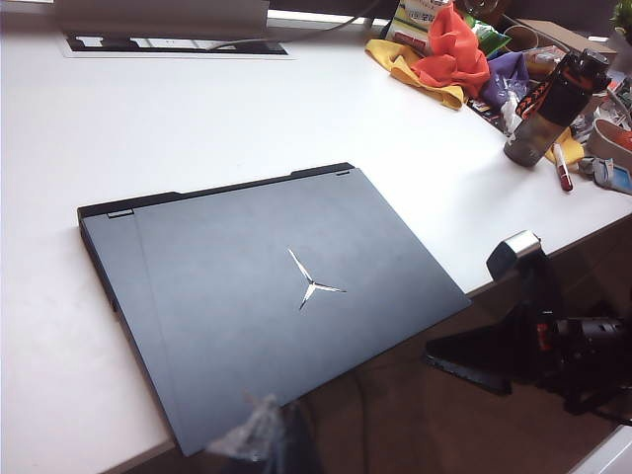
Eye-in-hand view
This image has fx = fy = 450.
[request] Along the gripper's forward direction, how far do the fingertips have left to the small three-pointed emblem in millimeters? Answer in JSON.
[reply] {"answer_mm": 333}
[request] Determine if the end effector, advanced 200 mm along its pointing direction, would still be short of the lid. Answer in JSON.
[reply] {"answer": true}
